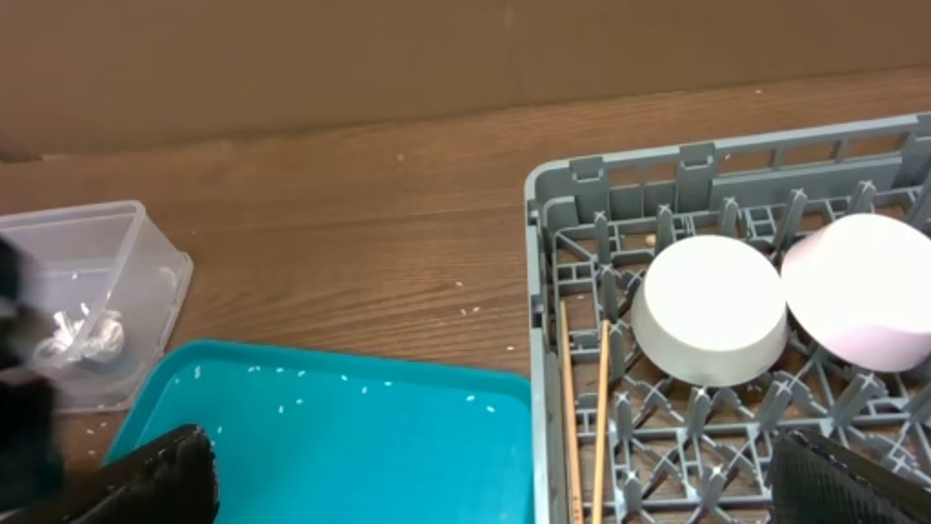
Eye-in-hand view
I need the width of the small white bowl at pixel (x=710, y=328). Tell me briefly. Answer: I'd say 10.8 centimeters.
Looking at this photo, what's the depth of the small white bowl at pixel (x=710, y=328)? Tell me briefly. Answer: Estimated at 41.7 centimeters.
